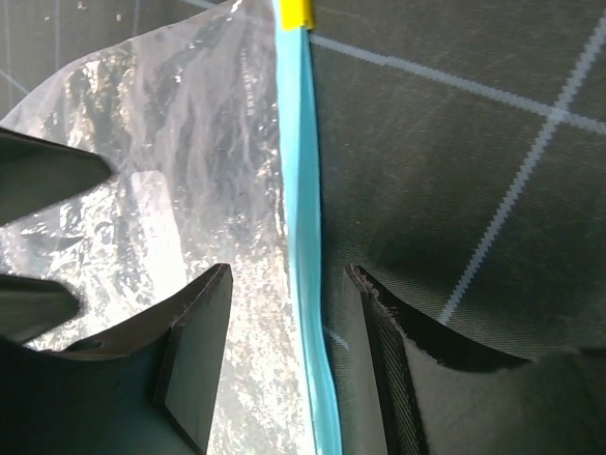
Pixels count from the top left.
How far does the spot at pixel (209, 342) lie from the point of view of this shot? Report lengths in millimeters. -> 109 millimeters
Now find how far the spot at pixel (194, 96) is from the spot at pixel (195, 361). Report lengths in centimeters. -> 14.7 centimeters
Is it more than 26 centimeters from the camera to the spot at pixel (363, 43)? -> no
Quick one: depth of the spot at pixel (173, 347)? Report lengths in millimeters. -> 78 millimeters
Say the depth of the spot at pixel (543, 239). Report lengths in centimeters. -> 11.6 centimeters
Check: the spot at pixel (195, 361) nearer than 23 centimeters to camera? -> yes
